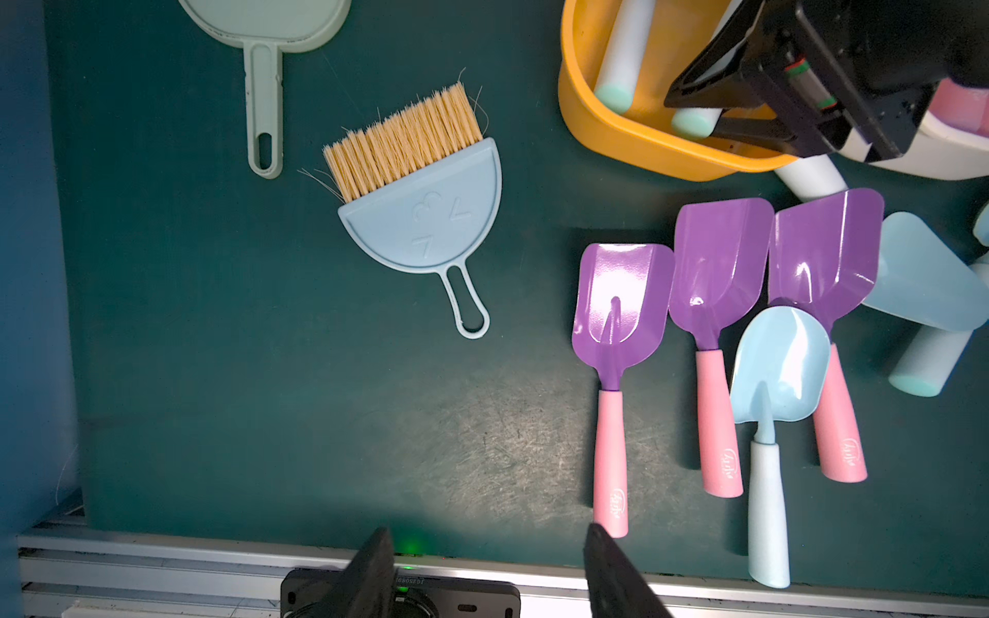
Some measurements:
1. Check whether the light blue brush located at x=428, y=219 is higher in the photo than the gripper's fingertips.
yes
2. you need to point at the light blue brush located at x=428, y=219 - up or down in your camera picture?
up
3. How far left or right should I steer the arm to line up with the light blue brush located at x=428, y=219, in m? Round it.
0.04 meters to the left
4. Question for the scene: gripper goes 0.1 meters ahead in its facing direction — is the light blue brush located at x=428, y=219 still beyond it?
yes
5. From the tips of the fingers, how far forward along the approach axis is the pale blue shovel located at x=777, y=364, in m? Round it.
0.16 meters
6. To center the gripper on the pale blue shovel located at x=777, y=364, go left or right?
right
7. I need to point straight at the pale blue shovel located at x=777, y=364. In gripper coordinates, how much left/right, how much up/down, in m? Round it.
0.22 meters to the right; 0.05 meters down
